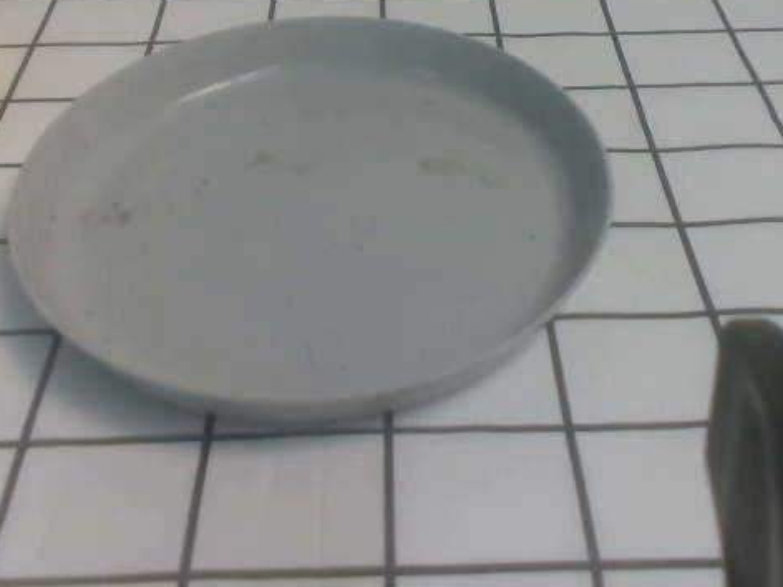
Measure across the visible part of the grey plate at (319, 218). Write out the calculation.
Real span: about 18.7 cm
Opposite edges: (9, 219), (607, 219)
Span in the image = 607 - 9 = 598 px
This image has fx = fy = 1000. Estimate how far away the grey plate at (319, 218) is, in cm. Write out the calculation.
Depth = focal length * real span / span in the image = 1000 * 18.7 / 598 = 31.3 cm
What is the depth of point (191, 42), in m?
0.384
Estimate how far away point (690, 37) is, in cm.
42.8
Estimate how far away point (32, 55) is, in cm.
41.9
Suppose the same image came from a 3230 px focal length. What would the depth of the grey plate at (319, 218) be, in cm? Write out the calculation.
Depth = focal length * real span / span in the image = 3230 * 18.7 / 598 = 101.0 cm
